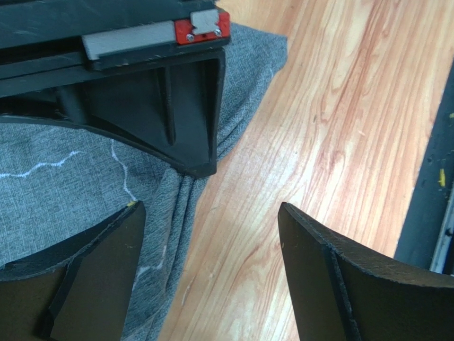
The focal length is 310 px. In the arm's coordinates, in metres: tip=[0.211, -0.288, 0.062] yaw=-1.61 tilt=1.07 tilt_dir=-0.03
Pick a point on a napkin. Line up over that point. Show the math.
Napkin: at (13, 199)
Going straight down, the gripper lands at: (212, 218)
Offset right in the picture ~ -0.129 m
Offset up in the picture ~ 0.010 m
Picture right, in the arm's axes = (cos(yaw), sin(yaw)) = (cos(-1.61), sin(-1.61)) = (-0.039, -0.999)
Picture up, in the arm's axes = (-sin(yaw), cos(yaw)) = (0.999, -0.039)
Move = offset right * picture right + offset up * picture up = -0.129 * (-0.039, -0.999) + 0.010 * (0.999, -0.039) = (0.015, 0.128) m
Goal = tip + move = (0.211, -0.288) + (0.015, 0.128) = (0.226, -0.160) m
Distance to move = sqrt(0.015**2 + 0.128**2) = 0.129 m
Lined up before the move (within 0.02 m)? 0.129 >= 0.02, so no
